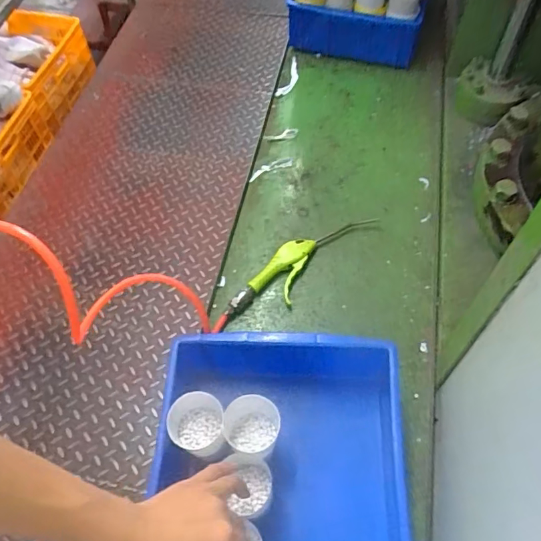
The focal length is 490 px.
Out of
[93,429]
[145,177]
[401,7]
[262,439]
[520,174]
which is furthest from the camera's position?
[145,177]

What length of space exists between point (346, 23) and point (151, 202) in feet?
2.19

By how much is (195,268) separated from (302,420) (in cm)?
65.2

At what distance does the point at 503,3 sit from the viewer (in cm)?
78.4

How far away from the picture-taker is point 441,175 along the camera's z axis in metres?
0.83

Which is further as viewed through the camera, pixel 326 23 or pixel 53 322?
pixel 53 322

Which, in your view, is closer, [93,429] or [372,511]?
[93,429]

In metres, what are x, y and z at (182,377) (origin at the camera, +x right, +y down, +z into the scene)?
(-0.117, 0.143, 0.646)

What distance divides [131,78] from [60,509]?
4.792 ft

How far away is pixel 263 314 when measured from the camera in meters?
0.72

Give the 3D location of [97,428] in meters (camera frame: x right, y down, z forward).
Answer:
(-0.114, 0.104, 0.320)

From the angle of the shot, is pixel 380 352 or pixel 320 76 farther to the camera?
pixel 320 76

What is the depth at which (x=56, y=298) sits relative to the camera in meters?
1.18

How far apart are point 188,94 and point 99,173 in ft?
1.27

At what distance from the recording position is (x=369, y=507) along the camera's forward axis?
1.897 ft

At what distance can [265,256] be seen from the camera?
771 millimetres

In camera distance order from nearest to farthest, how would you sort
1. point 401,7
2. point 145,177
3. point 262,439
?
point 262,439 → point 401,7 → point 145,177

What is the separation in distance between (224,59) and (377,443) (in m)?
1.42

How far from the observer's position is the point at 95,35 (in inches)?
83.78

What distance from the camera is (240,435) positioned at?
0.58m

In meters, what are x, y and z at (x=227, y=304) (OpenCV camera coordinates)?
(-0.063, 0.050, 0.712)

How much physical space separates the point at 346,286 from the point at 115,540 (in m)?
0.47

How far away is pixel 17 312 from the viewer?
1154mm
